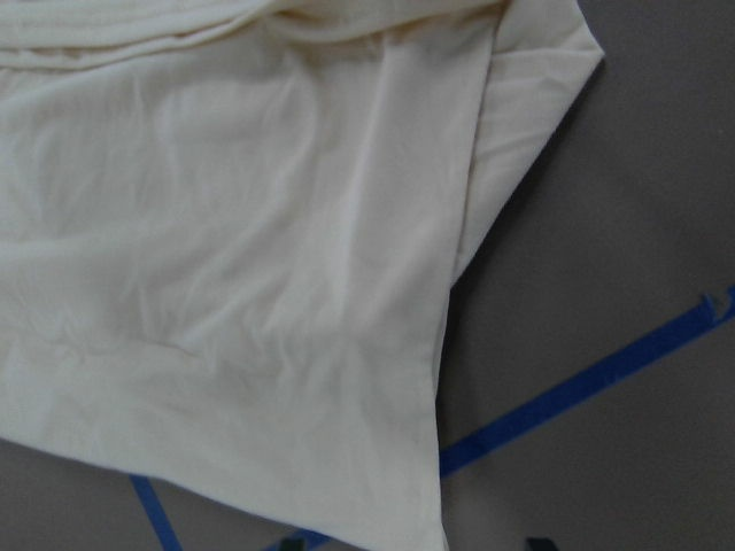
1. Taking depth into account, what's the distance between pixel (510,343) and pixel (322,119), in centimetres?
Best guess: 12.8cm.
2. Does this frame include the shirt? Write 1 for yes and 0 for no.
1
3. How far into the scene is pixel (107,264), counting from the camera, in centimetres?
Roughly 27.1cm from the viewpoint.
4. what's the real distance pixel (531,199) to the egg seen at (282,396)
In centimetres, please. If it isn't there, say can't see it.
can't see it
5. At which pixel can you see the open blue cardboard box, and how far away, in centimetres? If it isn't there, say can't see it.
can't see it
